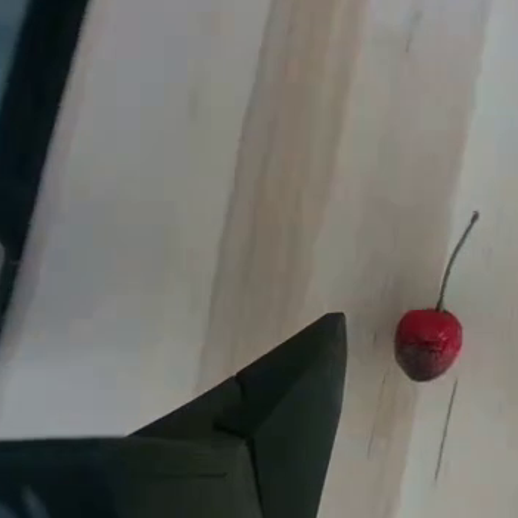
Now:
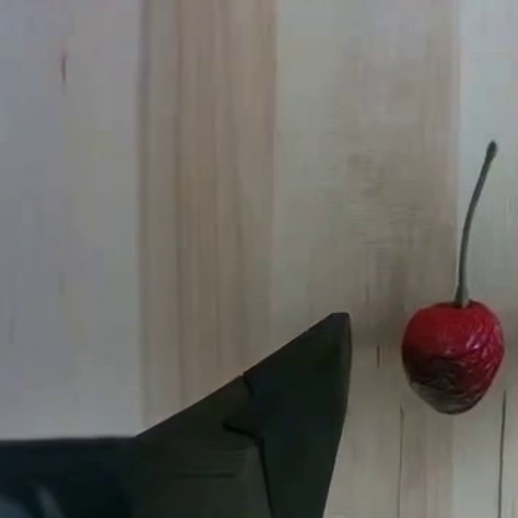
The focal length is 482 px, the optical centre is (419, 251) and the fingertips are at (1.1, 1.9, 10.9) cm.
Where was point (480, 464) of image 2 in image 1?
[433, 418]
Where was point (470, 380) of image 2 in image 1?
[437, 360]
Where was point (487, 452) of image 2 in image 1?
[439, 410]
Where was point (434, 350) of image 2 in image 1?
[416, 338]
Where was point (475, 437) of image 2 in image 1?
[433, 399]
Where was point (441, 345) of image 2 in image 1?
[421, 335]
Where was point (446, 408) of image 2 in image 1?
[418, 377]
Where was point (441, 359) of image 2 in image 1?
[420, 345]
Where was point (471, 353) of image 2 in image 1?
[440, 343]
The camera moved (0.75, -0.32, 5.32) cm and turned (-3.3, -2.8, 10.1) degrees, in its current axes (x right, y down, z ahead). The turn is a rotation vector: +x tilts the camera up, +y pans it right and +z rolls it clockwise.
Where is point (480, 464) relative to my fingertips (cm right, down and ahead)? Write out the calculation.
Same point in image 1: (433, 418)
Lens distortion: small
Corrected for the turn = (433, 418) rotated by (3.3, 2.8, -10.1) degrees = (482, 381)
Shift in y = 381 - 464 = -83 px
Pixels from centre = 381 - 251 = 130 px
Depth = (focal length * move down - pixels from centre * move ahead) / shift = (482 * (-0.32) - 130 * 5.32) / (-83) = (-154.24 - 691.6) / (-83) = -845.84 / (-83) = 10.2 cm
Right of the camera = (x - centre x) * depth / focal length = (480 - 419) * 10.2 / 482 = 1.3 cm
Down from the camera = (y - centre y) * depth / focal length = (464 - 251) * 10.2 / 482 = 4.5 cm
From the fingertips = (right, down, depth) - fingertips = (1.3, 4.5, 10.2) - (1.1, 1.9, 10.9) = (0.2, 2.6, -0.7) cm
Between the fingers? no
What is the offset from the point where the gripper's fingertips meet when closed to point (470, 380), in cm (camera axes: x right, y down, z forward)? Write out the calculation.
Same point in image 1: (437, 360)
Lens distortion: small
Corrected for the turn = (437, 360) rotated by (3.3, 2.8, -10.1) degrees = (477, 325)
Shift in y = 325 - 380 = -55 px
Pixels from centre = 325 - 251 = 74 px
Depth = (focal length * move down - pixels from centre * move ahead) / shift = (482 * (-0.32) - 74 * 5.32) / (-55) = (-154.24 - 393.68) / (-55) = -547.92 / (-55) = 10.0 cm
Right of the camera = (x - centre x) * depth / focal length = (470 - 419) * 10.0 / 482 = 1.1 cm
Down from the camera = (y - centre y) * depth / focal length = (380 - 251) * 10.0 / 482 = 2.7 cm
From the fingertips = (right, down, depth) - fingertips = (1.1, 2.7, 10.0) - (1.1, 1.9, 10.9) = (0.0, 0.8, -0.9) cm
Between the fingers? yes
